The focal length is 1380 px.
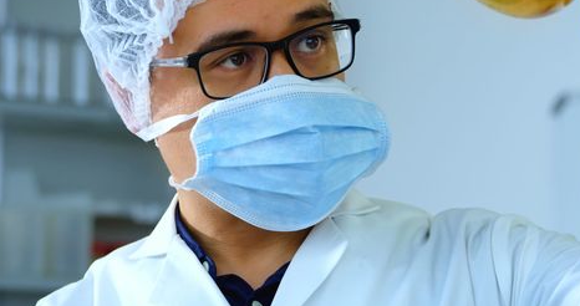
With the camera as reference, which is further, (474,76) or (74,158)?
(74,158)

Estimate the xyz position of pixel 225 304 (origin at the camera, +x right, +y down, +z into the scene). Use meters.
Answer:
(-0.06, 0.14, 1.32)

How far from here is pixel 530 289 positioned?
1254 millimetres

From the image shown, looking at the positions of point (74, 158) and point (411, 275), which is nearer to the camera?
point (411, 275)

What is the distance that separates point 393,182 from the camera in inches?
140

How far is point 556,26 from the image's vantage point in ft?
10.6

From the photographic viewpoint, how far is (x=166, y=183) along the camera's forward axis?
402 cm

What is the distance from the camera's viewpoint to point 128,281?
4.55 feet

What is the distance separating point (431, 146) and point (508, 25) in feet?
1.17

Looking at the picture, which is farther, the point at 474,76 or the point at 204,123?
the point at 474,76

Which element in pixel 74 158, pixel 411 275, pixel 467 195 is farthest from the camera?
pixel 74 158

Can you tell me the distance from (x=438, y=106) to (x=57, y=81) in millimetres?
1022

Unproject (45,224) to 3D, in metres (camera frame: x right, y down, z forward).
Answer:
(-0.64, 0.19, 3.60)

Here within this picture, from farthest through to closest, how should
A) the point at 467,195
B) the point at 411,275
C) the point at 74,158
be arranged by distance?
the point at 74,158 > the point at 467,195 > the point at 411,275

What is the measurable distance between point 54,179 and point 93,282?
2.58 m

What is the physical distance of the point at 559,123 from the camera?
3.20m

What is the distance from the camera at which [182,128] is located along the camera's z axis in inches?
53.9

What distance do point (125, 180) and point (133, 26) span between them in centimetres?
272

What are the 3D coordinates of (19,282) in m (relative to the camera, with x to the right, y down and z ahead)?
(-0.70, 0.33, 3.52)

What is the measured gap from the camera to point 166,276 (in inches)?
53.4

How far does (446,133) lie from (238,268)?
6.81ft

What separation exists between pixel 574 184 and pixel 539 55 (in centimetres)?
31

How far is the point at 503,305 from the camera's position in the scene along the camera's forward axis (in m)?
1.27
